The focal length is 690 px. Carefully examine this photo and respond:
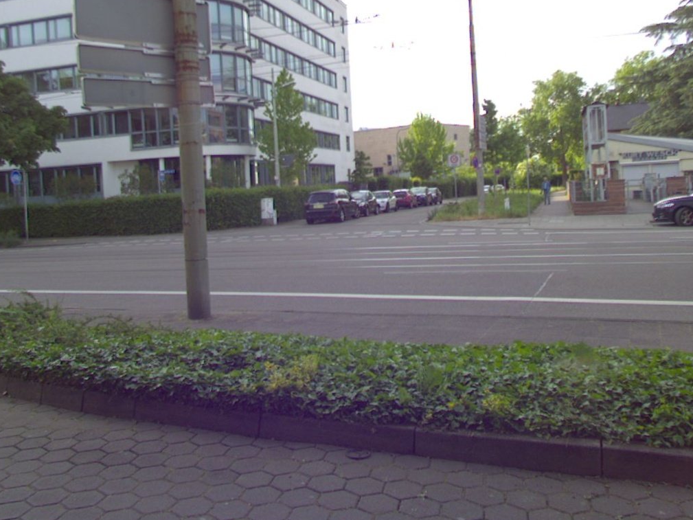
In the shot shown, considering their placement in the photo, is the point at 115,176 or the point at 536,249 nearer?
the point at 536,249

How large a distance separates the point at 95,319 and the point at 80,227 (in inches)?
984

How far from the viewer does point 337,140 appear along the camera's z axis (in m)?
69.5

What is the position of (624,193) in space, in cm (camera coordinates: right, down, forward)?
(1136, -267, 2810)

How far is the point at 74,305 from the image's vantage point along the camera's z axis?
40.9 feet

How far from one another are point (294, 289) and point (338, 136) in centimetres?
5835

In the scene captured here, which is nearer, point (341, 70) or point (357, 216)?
point (357, 216)

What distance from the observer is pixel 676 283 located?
1095cm

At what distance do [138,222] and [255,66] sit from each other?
2228 cm

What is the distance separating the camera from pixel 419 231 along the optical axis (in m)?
26.7

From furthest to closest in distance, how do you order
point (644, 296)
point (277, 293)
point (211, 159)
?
point (211, 159) → point (277, 293) → point (644, 296)

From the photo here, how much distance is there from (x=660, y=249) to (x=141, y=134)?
3304 cm

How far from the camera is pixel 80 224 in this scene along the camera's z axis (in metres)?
33.3

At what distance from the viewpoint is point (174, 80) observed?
908 centimetres

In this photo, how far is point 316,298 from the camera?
11.4 m

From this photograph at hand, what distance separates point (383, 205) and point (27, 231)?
21.0 metres

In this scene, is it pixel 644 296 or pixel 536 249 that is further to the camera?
pixel 536 249

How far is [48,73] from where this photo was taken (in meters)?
42.5

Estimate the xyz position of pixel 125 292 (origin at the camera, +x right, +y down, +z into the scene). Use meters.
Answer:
(-4.34, 0.62, 13.47)

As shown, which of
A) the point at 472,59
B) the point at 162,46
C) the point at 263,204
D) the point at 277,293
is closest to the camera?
the point at 162,46

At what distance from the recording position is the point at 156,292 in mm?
13422

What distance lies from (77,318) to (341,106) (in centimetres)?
6278

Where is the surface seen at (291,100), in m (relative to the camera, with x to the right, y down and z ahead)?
(-3.34, -9.41, 40.89)
